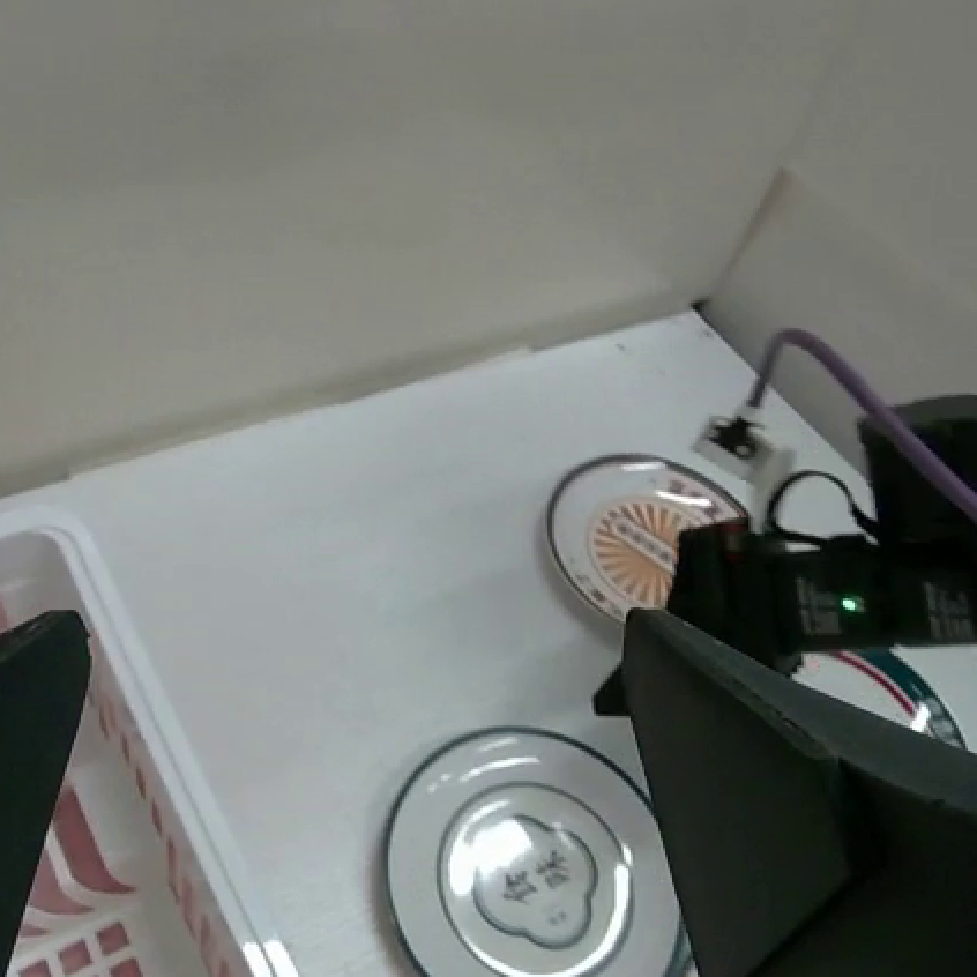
Is the tool center point of the end effector to the left of the dish rack near (148,961)?
A: Yes
B: No
B
Which way must the white plate near (527,874) move to reach the dish rack near (148,961), left or right?
A: right
B: left
B
